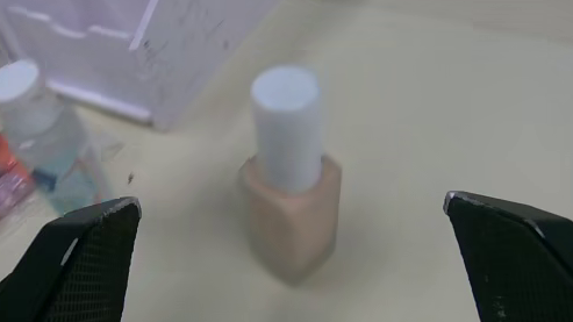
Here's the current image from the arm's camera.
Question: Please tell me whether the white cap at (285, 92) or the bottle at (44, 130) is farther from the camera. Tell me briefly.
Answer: The bottle sits farther back.

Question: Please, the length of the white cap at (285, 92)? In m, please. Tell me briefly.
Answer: I'd put the white cap at (285, 92) at 0.049 m.

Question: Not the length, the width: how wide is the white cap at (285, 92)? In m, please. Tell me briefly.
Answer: That'd be about 0.023 m.

